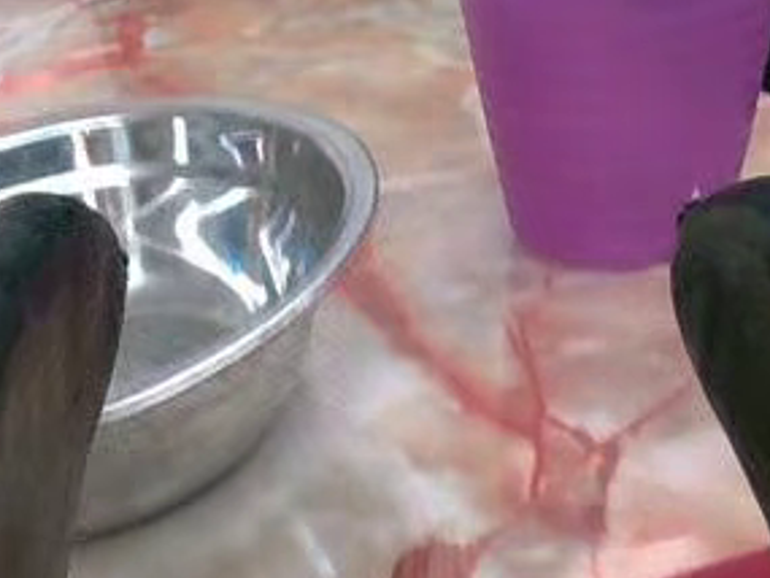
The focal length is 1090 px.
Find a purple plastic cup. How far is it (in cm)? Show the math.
Position in the image: (625, 55)
Edge pixels: (474, 60), (765, 60)
Apparent span = 765 - 474 = 291 px
True span ≈ 6.8 cm
Distance from the camera = focal length × true span / apparent span = 1090 × 6.8 / 291 = 25.5 cm
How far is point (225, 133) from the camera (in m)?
0.284
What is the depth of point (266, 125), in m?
0.277
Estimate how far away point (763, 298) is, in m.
0.084
